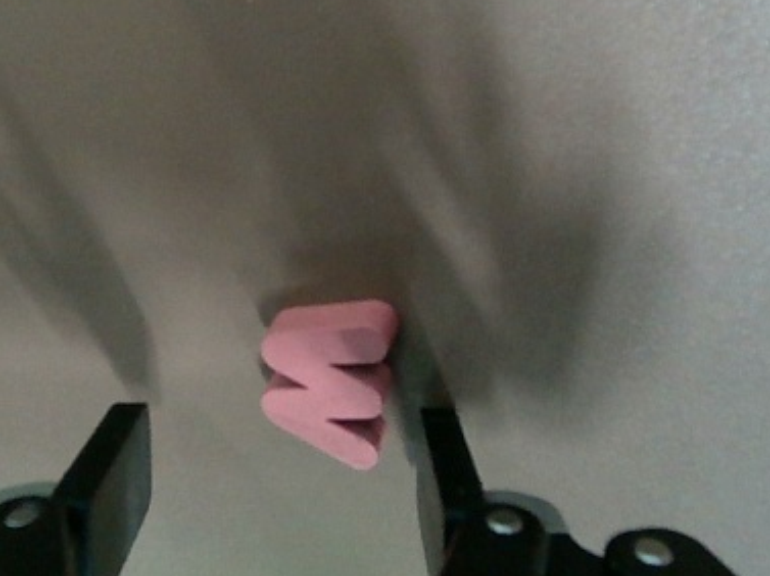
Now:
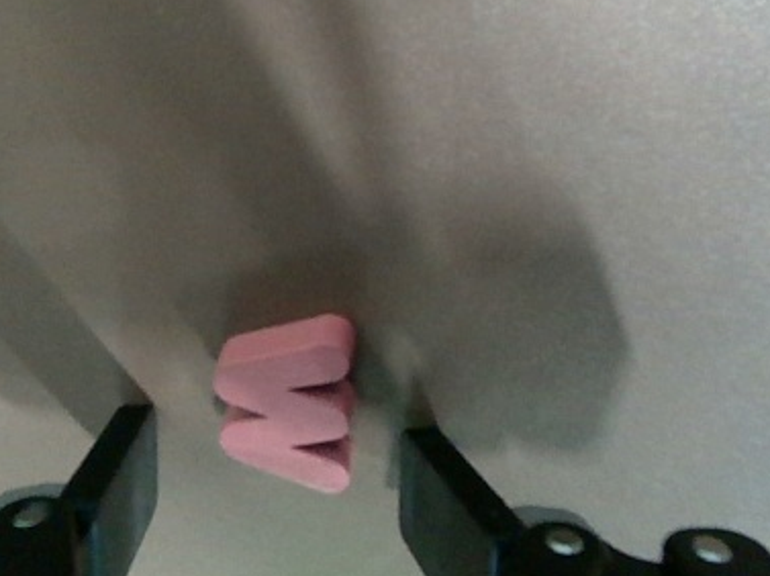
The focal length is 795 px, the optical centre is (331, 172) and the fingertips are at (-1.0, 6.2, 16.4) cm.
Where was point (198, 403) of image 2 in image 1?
[246, 368]
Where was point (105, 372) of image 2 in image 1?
[159, 335]
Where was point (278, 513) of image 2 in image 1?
[309, 485]
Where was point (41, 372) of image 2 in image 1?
[100, 332]
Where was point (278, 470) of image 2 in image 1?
[313, 440]
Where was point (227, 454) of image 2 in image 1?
[268, 418]
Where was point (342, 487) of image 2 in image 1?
[370, 464]
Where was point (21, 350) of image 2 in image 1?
[84, 308]
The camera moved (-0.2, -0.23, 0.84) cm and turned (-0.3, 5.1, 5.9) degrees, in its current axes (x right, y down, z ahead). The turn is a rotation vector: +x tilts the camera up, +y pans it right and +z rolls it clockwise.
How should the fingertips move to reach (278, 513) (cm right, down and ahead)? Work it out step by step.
Same point in image 1: (309, 485)
Lens distortion: small
Without the rotation = (309, 485) rotated by (0.3, -5.1, -5.9) degrees = (270, 486)
Disparity in y = 486 - 513 = -27 px
Pixels from centre = 486 - 172 = 314 px
Depth = (focal length · move down - pixels from centre · move ahead) / disparity = (795 · (-0.23) - 314 · 0.84) / (-27) = (-182.85 - 263.76) / (-27) = -446.61 / (-27) = 16.5 cm
Right of the camera = (x - centre x) · depth / focal length = (278 - 331) · 16.5 / 795 = -1.1 cm
Down from the camera = (y - centre y) · depth / focal length = (513 - 172) · 16.5 / 795 = 7.1 cm
Offset = (right, down, depth) - fingertips = (-1.1, 7.1, 16.5) - (-1.0, 6.2, 16.4) = (-0.1, 0.9, 0.1) cm
Between the fingers? yes
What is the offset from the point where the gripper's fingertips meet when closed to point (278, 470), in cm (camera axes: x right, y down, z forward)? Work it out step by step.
Same point in image 1: (313, 440)
Lens distortion: small
Without the rotation = (313, 440) rotated by (0.3, -5.1, -5.9) degrees = (270, 441)
Disparity in y = 441 - 470 = -29 px
Pixels from centre = 441 - 172 = 269 px
Depth = (focal length · move down - pixels from centre · move ahead) / disparity = (795 · (-0.23) - 269 · 0.84) / (-29) = (-182.85 - 225.96) / (-29) = -408.81 / (-29) = 14.1 cm
Right of the camera = (x - centre x) · depth / focal length = (278 - 331) · 14.1 / 795 = -0.9 cm
Down from the camera = (y - centre y) · depth / focal length = (470 - 172) · 14.1 / 795 = 5.3 cm
Offset = (right, down, depth) - fingertips = (-0.9, 5.3, 14.1) - (-1.0, 6.2, 16.4) = (0.1, -0.9, -2.3) cm
Between the fingers? maybe
